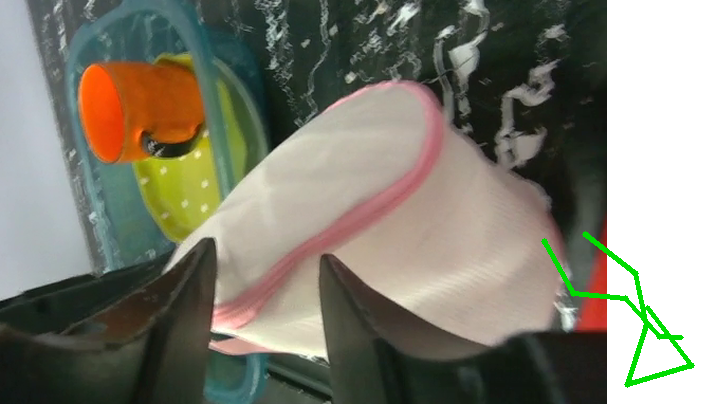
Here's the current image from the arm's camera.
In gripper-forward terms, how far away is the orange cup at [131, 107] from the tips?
7.6 inches
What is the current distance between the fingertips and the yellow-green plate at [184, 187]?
12.3 inches
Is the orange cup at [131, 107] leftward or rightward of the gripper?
Left
